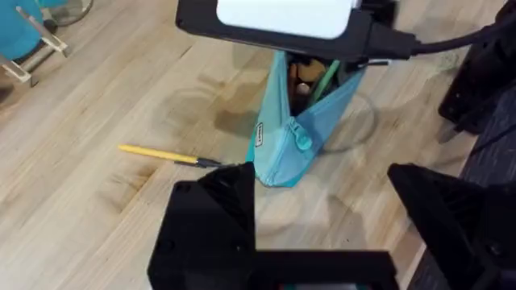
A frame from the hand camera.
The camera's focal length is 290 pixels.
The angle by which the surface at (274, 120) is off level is 66°.
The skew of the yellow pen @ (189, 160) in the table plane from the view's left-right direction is 10°.
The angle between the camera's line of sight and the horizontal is 71°.
